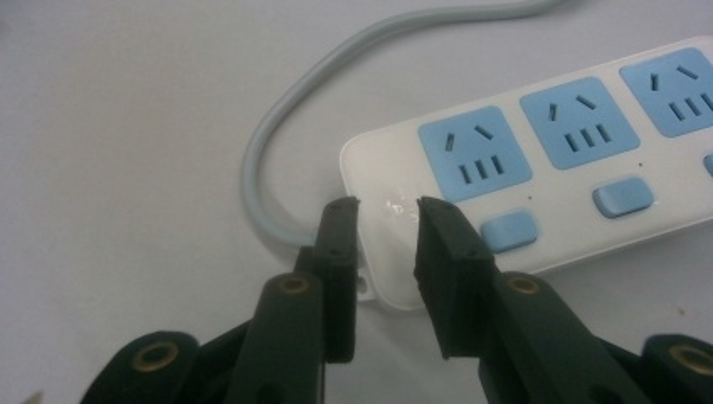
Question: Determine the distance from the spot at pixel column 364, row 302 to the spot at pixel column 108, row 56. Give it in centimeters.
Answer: 20.4 cm

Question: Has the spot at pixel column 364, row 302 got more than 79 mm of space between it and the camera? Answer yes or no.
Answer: yes

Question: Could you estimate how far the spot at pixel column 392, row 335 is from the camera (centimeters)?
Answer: 14.7 cm

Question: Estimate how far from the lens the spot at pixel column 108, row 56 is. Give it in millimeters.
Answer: 212 mm

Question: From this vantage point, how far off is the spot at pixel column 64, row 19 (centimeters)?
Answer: 22.6 cm

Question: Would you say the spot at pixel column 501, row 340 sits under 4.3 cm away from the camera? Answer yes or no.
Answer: no

